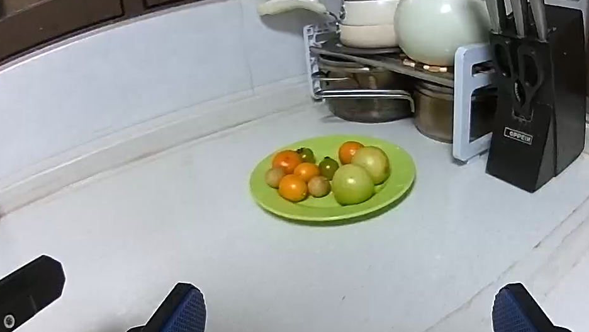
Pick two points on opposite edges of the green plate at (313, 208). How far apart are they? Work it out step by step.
Physical span ≈ 21.9 cm
Opposite edges: (249, 183), (415, 173)
Span in the image = √((415 − 249)² + (183 − 173)²) = 166 px
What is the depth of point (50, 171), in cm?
55.6
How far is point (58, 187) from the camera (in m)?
0.571
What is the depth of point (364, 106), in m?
0.689
